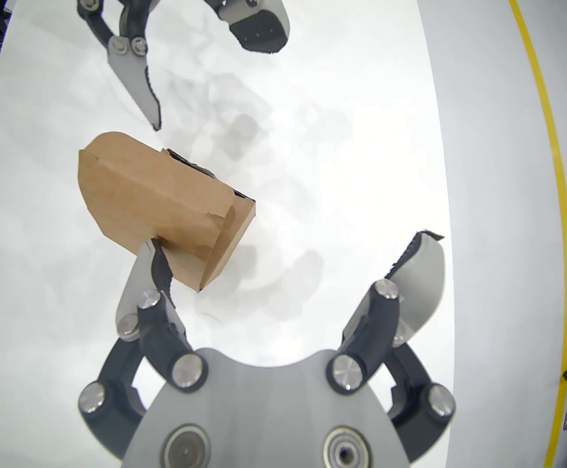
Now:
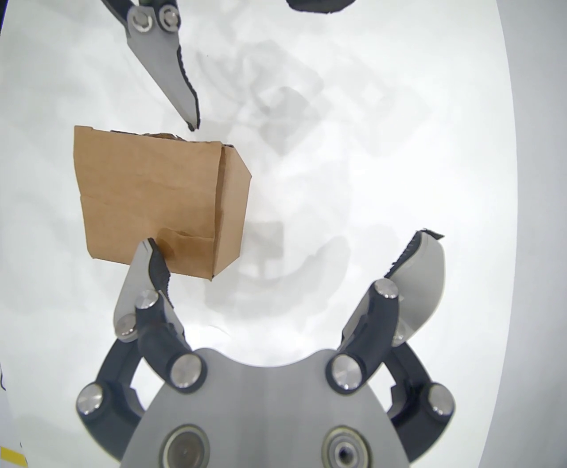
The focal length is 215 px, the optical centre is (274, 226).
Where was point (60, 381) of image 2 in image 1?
[48, 382]
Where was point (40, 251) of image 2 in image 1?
[35, 250]
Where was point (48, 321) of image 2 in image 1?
[39, 320]
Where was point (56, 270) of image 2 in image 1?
[51, 268]
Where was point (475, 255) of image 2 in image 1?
hidden
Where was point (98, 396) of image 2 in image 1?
on the gripper
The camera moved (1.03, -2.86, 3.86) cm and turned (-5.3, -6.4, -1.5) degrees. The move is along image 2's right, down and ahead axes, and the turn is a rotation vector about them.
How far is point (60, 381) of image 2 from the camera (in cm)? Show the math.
In image 1: (48, 382)
Lens distortion: too large to triangulate
Depth by eye ~ 22.5 cm
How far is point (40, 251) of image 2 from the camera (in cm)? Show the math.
In image 1: (35, 250)
Lens distortion: too large to triangulate
Depth by eye ~ 22.1 cm
